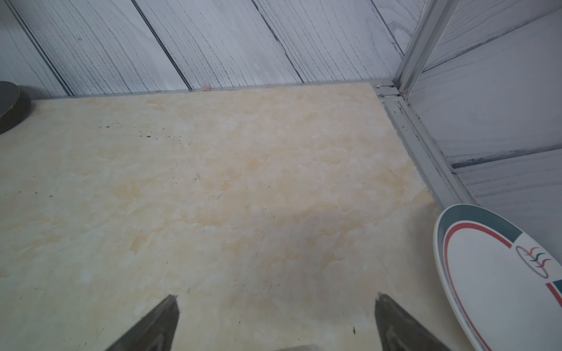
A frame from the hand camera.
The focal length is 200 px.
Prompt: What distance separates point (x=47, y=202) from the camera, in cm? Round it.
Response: The depth is 24 cm.

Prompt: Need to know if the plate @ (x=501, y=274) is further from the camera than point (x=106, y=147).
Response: no

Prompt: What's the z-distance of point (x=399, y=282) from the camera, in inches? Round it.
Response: Looks like 8 in.

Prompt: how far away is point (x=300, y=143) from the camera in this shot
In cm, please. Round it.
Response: Maybe 29 cm.

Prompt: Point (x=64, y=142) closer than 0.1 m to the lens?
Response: no

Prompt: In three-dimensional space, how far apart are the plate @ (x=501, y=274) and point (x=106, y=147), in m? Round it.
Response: Just about 0.50 m.

